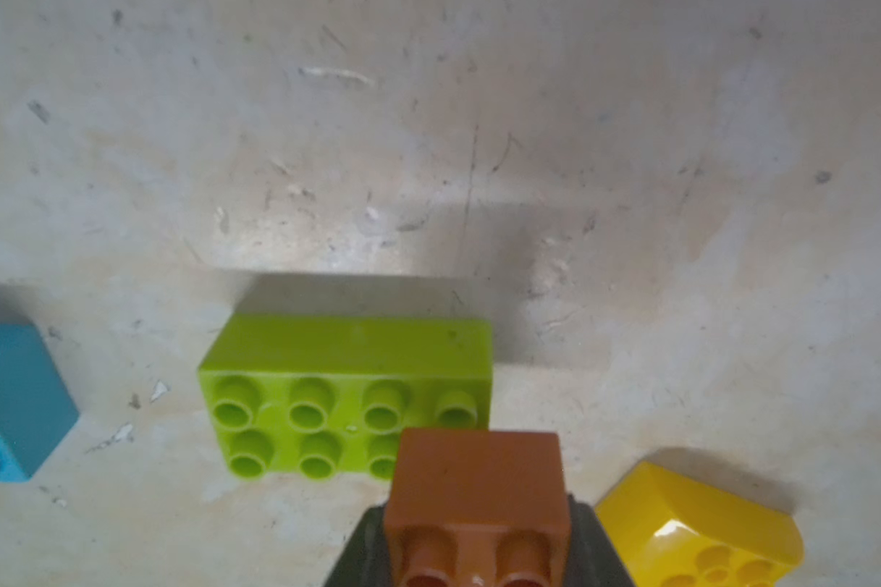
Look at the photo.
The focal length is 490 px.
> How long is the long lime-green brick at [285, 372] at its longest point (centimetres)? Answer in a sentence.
It's 6.2 cm long.
